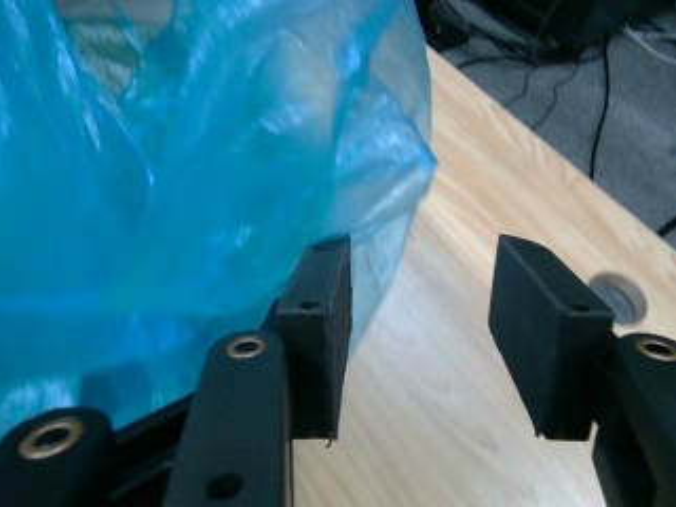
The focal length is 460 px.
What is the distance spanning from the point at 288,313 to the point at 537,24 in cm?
171.6

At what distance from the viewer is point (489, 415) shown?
0.312 meters

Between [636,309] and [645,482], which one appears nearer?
[645,482]

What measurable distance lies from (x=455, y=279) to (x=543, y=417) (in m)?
0.302

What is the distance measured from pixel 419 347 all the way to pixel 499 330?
249 millimetres

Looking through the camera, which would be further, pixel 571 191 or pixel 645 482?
pixel 571 191

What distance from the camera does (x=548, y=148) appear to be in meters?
0.453

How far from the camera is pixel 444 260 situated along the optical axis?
1.248 feet

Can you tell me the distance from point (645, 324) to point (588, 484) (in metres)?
0.140

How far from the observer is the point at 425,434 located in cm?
30.7

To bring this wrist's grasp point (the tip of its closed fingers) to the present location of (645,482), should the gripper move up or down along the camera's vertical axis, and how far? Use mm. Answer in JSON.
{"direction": "down", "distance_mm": 25}

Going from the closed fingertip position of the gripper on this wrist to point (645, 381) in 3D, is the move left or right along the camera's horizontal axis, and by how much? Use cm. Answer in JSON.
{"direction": "right", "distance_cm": 2.3}

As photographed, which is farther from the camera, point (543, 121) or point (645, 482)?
point (543, 121)

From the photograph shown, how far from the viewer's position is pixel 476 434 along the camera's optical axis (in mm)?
306

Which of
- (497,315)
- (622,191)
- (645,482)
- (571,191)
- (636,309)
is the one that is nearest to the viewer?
(645,482)

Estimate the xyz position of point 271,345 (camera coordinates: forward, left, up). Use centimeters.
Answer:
(6.8, 0.9, -1.3)

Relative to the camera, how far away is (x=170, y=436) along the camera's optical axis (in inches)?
2.54

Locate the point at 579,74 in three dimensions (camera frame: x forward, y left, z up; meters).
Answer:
(1.491, -0.824, 0.609)

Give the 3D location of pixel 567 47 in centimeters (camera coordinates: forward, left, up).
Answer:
(149.0, -77.8, 70.1)

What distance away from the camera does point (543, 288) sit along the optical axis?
0.077 meters

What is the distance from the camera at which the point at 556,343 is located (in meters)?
0.071

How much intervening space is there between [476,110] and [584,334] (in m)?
0.461

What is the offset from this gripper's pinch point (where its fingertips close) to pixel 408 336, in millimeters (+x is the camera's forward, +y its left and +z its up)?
(233, -35, -57)

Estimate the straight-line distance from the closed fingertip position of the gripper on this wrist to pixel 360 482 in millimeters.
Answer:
229

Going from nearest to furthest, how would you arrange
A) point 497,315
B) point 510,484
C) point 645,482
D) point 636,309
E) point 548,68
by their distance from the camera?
point 645,482, point 497,315, point 510,484, point 636,309, point 548,68

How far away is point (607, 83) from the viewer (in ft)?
4.823
